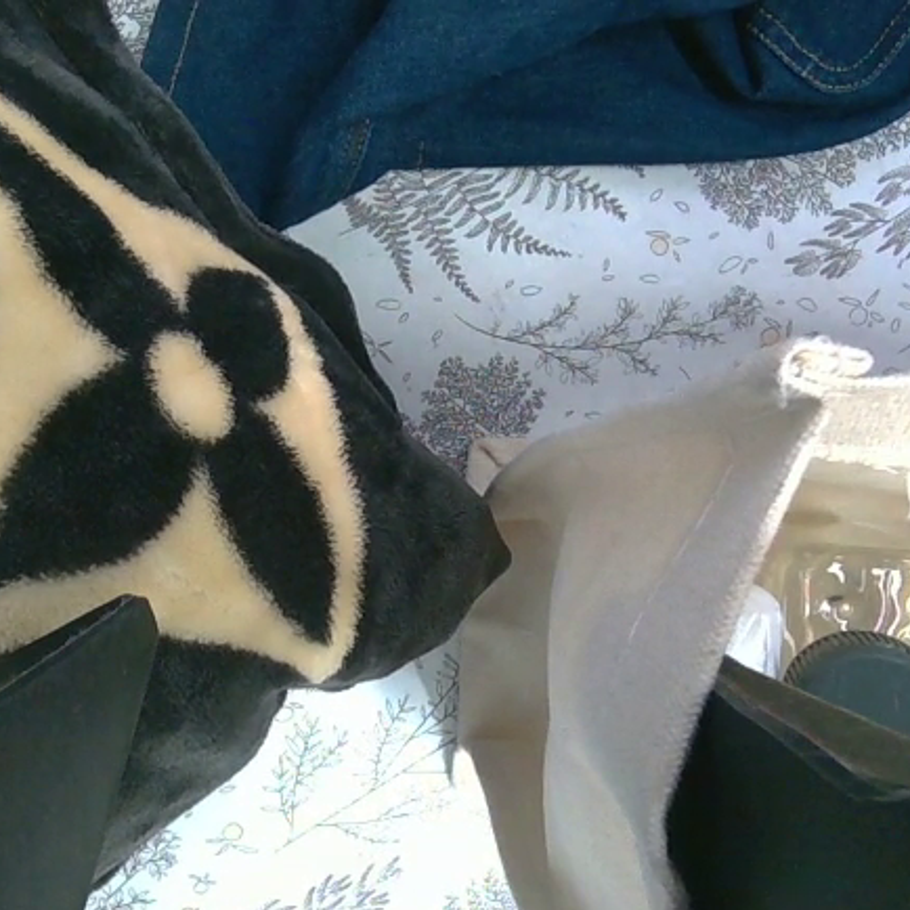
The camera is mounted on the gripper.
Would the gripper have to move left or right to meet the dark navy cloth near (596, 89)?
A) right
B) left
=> A
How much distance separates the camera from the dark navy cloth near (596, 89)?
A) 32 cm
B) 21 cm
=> A
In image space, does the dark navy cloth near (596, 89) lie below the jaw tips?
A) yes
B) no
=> B
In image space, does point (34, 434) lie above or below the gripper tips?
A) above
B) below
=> A
